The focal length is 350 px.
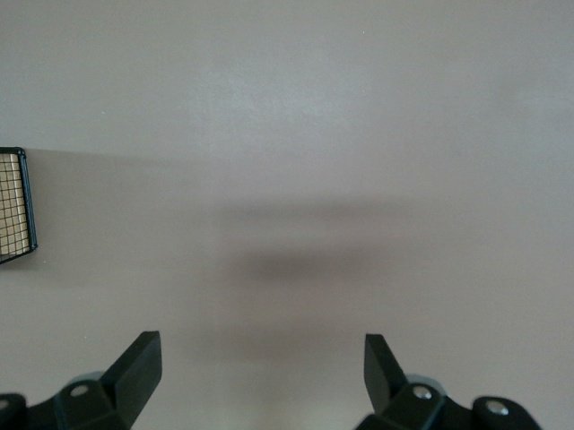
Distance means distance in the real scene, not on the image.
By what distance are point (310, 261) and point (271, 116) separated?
0.743 ft

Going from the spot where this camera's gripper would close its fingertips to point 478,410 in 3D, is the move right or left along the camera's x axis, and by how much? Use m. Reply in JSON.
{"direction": "right", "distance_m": 0.064}

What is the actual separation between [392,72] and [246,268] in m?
0.363

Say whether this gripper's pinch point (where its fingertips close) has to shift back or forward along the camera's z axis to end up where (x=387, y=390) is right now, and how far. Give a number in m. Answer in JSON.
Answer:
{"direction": "back", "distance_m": 0.049}

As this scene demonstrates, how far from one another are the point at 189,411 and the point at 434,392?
60.3 cm

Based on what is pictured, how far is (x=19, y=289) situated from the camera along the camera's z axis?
54.9 cm

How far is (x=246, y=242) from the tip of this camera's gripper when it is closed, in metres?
0.378

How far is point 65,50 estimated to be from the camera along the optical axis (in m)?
0.486

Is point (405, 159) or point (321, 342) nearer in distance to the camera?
point (405, 159)

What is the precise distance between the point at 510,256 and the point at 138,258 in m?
0.587

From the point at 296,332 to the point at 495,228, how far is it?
1.164ft

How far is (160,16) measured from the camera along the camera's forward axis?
0.479 metres

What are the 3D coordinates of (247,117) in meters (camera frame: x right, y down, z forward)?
(-0.061, -0.144, 0.505)

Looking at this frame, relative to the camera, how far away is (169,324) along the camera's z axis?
56.1 cm

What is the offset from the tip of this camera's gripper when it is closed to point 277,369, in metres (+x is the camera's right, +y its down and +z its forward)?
(-0.009, 0.196, 0.413)

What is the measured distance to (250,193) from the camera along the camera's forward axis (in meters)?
0.524

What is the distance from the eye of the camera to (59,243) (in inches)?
21.12

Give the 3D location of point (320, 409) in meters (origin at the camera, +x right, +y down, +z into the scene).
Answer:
(0.054, 0.332, 0.591)

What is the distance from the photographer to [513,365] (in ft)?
1.900

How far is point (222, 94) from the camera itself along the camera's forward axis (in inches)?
19.62

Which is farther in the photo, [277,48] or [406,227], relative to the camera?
[406,227]

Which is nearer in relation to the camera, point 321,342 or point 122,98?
point 122,98

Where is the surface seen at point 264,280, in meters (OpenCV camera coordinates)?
(-0.040, 0.102, 0.549)

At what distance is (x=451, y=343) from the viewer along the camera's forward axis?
0.571 m

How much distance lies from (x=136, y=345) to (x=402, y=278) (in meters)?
0.482
